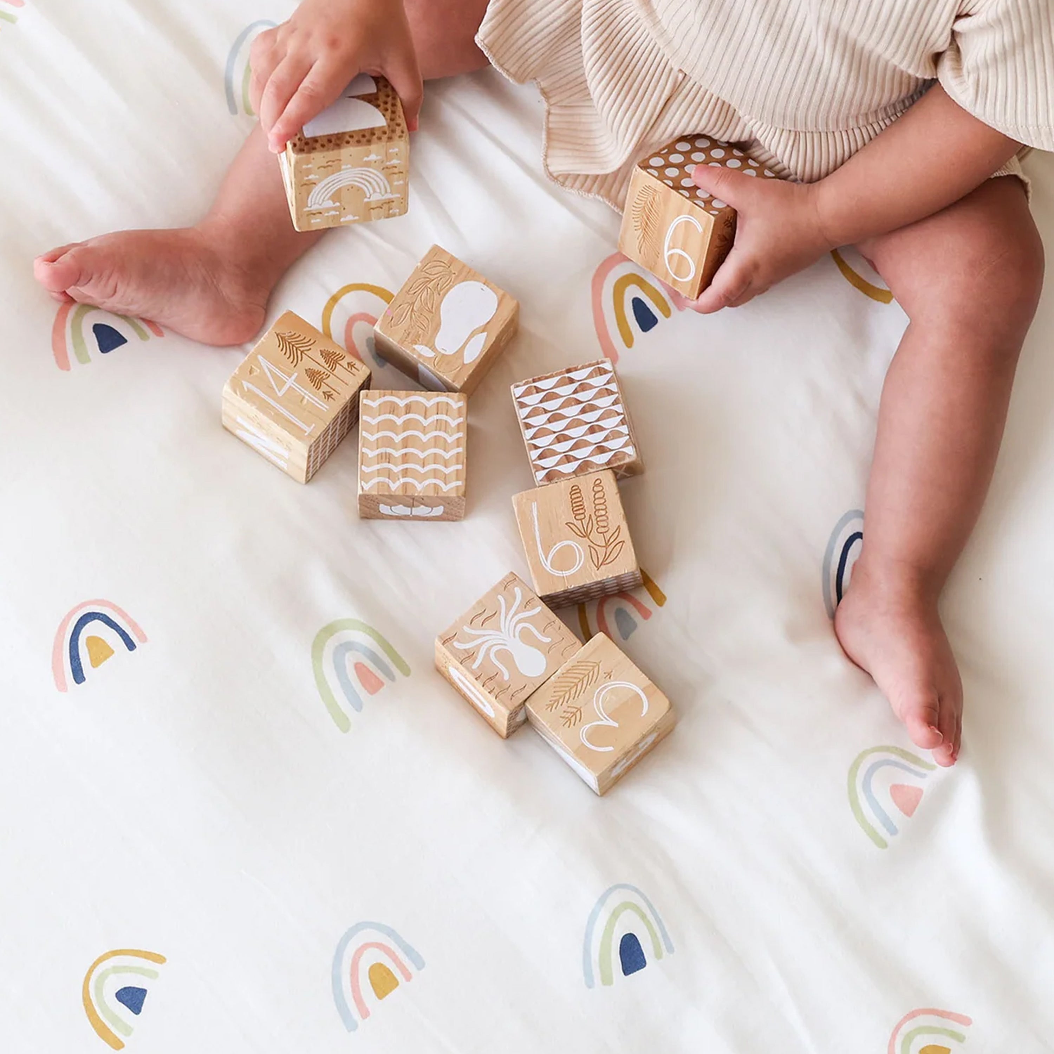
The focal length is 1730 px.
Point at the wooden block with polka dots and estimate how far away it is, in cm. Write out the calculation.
Position in the image: (682, 213)
Opposite edges: (663, 280), (701, 135)
Size in pixels = √((701 − 663)² + (280 − 135)²) = 150 px
Physical size ≈ 6.5 cm
Distance from the camera = focal length × physical size / size in pixels = 1730 × 6.5 / 150 = 75.0 cm
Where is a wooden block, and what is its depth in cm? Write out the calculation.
Position in the image: (294, 397)
Opposite edges: (279, 467), (309, 326)
Size in pixels = √((309 − 279)² + (467 − 326)²) = 144 px
Physical size ≈ 6.0 cm
Distance from the camera = focal length × physical size / size in pixels = 1730 × 6.0 / 144 = 72.1 cm
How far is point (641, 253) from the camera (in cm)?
76.1
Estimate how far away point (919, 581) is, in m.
0.720
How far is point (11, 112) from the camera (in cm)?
76.5
